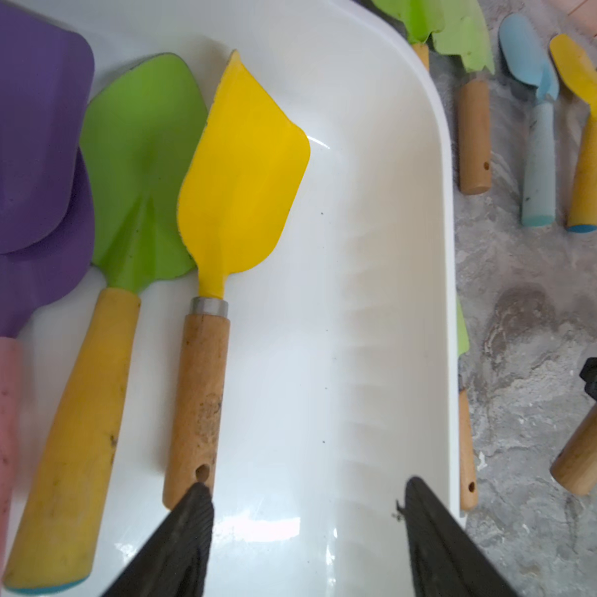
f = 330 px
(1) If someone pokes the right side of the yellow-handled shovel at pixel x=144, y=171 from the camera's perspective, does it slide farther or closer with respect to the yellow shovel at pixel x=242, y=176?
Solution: Farther.
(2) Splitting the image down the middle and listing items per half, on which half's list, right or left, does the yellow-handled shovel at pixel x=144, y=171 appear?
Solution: Left.
